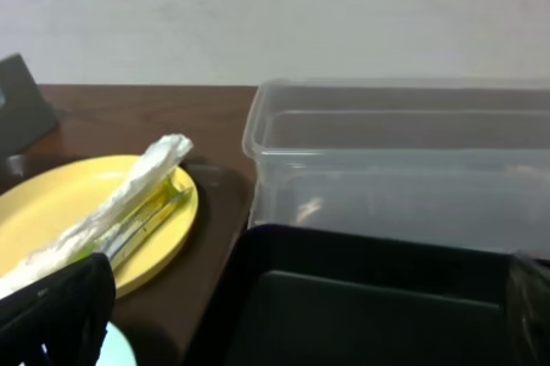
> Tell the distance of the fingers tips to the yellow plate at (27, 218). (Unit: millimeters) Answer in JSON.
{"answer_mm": 360}
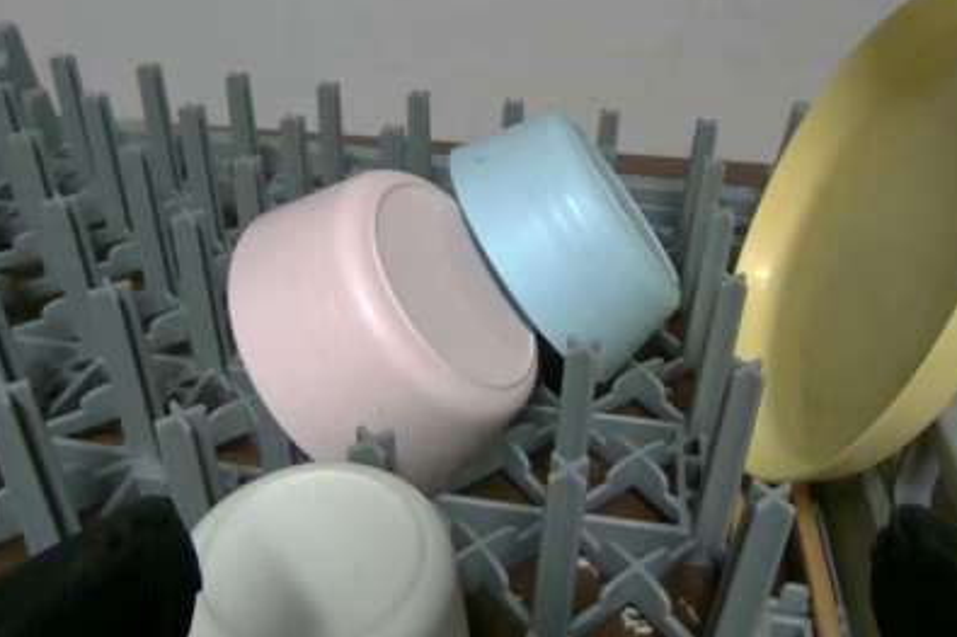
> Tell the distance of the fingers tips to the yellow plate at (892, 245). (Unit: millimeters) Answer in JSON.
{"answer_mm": 239}
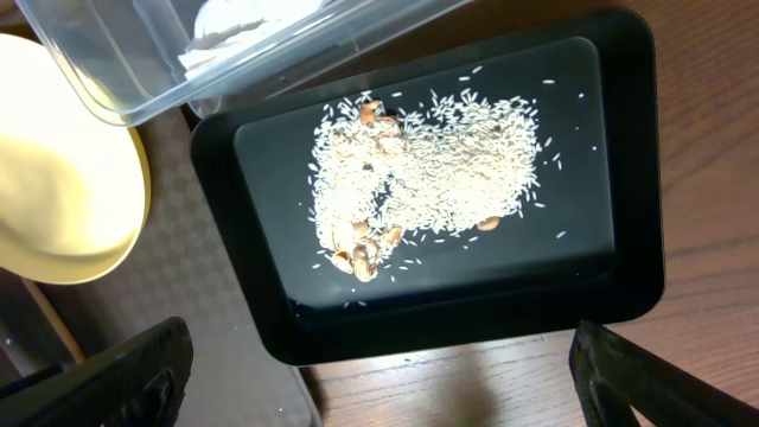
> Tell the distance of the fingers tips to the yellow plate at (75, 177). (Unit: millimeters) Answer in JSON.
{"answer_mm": 320}
